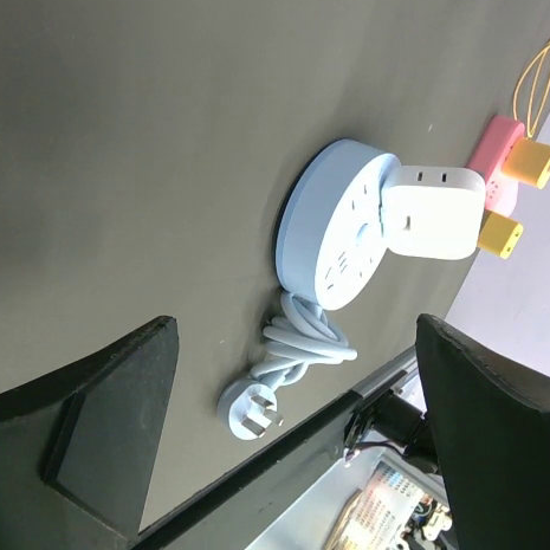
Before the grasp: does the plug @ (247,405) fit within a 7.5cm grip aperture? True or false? True
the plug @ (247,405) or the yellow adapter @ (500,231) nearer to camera Going with the plug.
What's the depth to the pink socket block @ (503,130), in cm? It's roughly 49.3cm from the lens.
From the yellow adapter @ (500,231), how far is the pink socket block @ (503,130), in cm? They're about 10.8cm apart.
